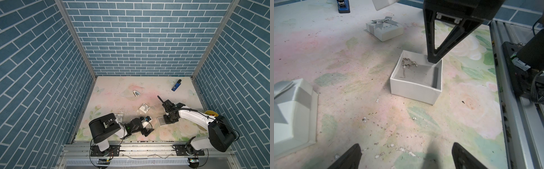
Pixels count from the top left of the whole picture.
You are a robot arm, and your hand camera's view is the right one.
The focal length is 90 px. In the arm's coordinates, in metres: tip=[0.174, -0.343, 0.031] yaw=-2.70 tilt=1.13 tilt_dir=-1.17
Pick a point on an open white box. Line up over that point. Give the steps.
Open white box: at (413, 89)
Going straight down, the gripper lands at: (404, 147)
Offset right in the image: about 0.012 m
Offset up in the image: about 0.065 m
Image right, in the arm's axes = (cos(yaw), sin(yaw)) = (cos(-2.70), sin(-2.70)) = (-0.904, -0.427)
Image up, in the arm's axes = (-sin(yaw), cos(yaw)) = (0.427, -0.904)
Move = offset right * image right + offset up * image up = 0.012 * (-0.904, -0.427) + 0.065 * (0.427, -0.904) = (0.017, -0.064) m
Target = tip + move = (0.174, -0.343) + (0.017, -0.064) = (0.191, -0.407) m
Length of the move = sqrt(0.017^2 + (-0.064)^2) = 0.066 m
Lined up already (within 0.02 m)? 0.066 >= 0.02, so no
